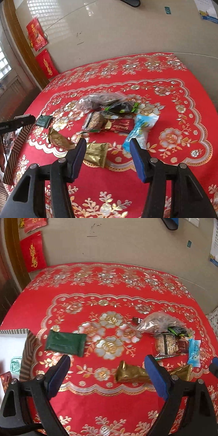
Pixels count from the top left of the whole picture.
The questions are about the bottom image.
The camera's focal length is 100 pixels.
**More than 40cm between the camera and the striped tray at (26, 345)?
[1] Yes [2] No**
[2]

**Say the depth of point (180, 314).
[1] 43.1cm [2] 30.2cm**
[2]

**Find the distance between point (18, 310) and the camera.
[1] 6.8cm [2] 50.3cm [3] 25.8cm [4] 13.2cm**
[3]

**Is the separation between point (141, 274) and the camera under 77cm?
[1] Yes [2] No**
[1]

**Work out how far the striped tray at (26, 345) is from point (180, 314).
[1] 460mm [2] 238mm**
[1]

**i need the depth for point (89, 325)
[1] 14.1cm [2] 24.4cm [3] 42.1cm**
[2]

